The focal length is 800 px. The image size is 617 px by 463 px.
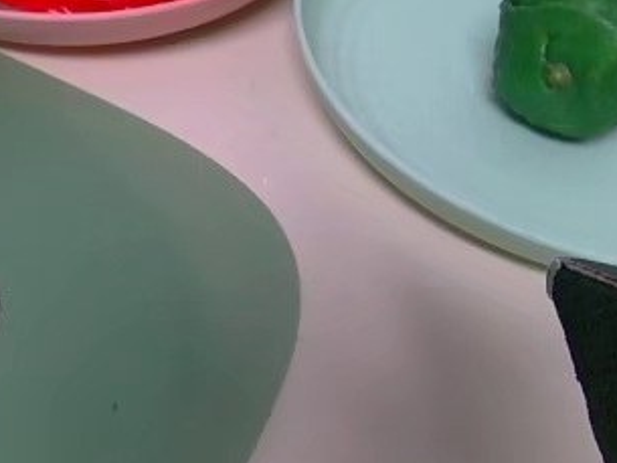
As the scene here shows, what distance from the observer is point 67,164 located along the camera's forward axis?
231 mm

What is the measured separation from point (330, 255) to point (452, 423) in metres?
0.055

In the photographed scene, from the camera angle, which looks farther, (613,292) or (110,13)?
(110,13)

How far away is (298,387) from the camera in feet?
0.629

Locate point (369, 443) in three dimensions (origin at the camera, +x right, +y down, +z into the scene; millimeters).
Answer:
(13, 48, 184)

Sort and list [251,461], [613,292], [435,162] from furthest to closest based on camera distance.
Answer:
[435,162]
[251,461]
[613,292]

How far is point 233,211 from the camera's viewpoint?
22.5 centimetres

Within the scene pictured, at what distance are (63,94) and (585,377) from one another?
0.198 m

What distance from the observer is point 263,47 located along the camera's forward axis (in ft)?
0.901

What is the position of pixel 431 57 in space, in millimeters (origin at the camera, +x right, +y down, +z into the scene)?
(39, -57, 270)

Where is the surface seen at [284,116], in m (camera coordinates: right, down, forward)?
(-0.008, -0.036, 0.253)

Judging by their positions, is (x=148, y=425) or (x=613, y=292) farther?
(x=148, y=425)

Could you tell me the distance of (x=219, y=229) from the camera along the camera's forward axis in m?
0.220

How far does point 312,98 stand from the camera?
0.853ft

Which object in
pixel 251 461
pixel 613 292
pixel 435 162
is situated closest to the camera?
pixel 613 292

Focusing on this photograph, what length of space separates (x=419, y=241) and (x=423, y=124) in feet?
0.138

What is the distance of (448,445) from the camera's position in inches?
7.28

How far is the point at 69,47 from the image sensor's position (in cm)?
26.8

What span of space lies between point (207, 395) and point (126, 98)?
11.1 cm

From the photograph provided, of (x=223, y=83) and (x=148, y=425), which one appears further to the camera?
(x=223, y=83)

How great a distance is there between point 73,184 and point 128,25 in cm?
6.3

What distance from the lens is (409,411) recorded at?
19.0cm

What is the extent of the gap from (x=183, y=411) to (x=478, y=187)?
106 millimetres
